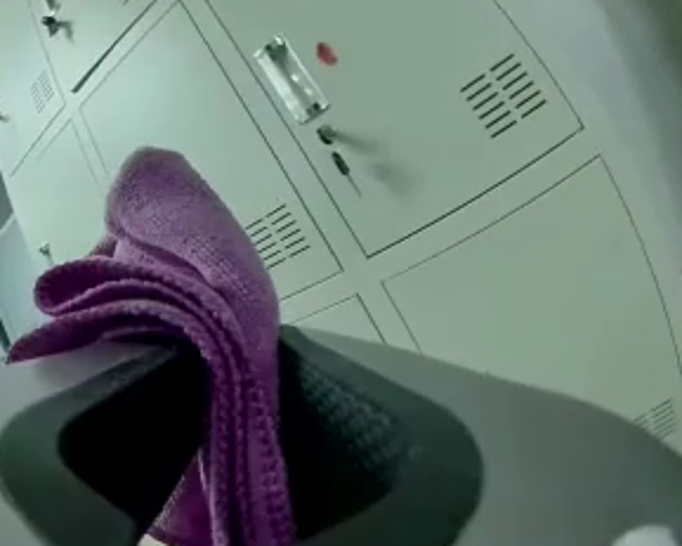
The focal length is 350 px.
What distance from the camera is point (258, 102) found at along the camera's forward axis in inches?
14.83

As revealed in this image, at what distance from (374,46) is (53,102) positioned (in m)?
0.561

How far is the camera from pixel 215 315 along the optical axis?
96 millimetres

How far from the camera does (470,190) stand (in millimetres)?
367

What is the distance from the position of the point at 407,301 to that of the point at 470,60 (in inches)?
10.44

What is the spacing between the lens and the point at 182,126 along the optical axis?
40.7 centimetres

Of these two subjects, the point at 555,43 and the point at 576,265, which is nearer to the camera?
the point at 555,43

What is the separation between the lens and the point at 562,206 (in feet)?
1.161

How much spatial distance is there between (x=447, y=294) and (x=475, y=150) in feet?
0.511

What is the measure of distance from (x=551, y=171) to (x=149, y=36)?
0.528m

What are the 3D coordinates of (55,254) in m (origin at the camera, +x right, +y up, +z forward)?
(-0.528, 0.002, 0.550)

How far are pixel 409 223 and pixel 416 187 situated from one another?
0.127 feet

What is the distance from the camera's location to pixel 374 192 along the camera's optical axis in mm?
388

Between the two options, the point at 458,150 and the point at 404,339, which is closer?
the point at 458,150

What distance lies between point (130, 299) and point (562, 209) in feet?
1.292

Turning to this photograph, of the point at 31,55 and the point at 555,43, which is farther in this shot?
the point at 31,55

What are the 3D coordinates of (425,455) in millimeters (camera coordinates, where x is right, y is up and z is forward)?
(15, -31, 64)

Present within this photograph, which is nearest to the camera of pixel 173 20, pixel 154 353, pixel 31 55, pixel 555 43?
pixel 154 353

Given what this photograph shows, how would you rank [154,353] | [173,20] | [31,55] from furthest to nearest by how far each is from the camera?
[31,55], [173,20], [154,353]

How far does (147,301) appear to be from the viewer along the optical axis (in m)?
0.091

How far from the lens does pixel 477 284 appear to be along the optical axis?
40.0cm

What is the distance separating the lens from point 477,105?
0.335m

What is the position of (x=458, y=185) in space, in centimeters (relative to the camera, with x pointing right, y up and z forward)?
(12.4, 8.4, 36.7)
